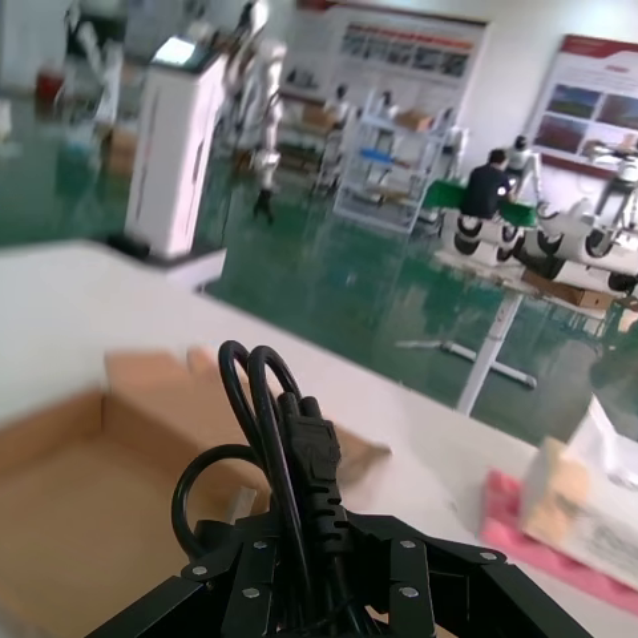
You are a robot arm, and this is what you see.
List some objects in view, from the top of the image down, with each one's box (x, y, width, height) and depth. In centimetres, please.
1. red white wall poster: [283, 0, 202, 116], 590.9 cm
2. humanoid robot: [65, 1, 59, 124], 547.8 cm
3. white kiosk machine: [125, 37, 101, 226], 220.1 cm
4. humanoid robot: [443, 125, 26, 56], 592.4 cm
5. humanoid robot: [505, 136, 39, 67], 561.7 cm
6. open cardboard box: [522, 268, 92, 43], 158.6 cm

